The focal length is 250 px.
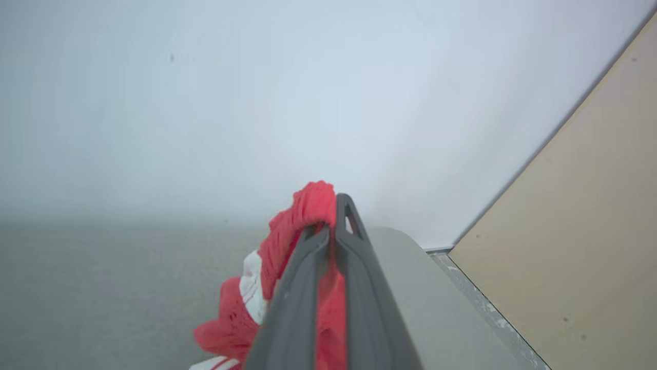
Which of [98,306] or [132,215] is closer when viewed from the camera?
[98,306]

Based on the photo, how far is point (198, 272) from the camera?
0.372 metres

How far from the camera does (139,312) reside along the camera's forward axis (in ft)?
0.949

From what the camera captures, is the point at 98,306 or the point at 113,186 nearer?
the point at 98,306

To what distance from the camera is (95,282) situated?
11.57 inches

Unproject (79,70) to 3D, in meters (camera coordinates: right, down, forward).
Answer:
(-0.374, -0.190, 0.348)

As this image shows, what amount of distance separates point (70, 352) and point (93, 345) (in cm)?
1.9

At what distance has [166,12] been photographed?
315mm

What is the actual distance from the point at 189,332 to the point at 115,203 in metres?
0.361

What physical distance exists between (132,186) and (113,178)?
0.116 feet

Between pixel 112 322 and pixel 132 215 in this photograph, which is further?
pixel 132 215

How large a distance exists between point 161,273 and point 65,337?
120 millimetres

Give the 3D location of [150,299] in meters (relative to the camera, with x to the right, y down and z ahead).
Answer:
(-0.229, 0.131, 0.308)

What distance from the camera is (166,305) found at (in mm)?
310

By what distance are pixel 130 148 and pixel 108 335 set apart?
1.026ft

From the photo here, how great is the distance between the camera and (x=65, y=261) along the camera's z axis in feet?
0.982

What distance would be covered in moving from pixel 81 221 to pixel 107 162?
0.152 metres

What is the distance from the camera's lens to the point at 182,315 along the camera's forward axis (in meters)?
0.309

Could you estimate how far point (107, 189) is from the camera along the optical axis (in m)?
0.467

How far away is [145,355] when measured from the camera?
25.8 cm

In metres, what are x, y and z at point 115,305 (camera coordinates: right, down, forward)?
(-0.256, 0.129, 0.284)
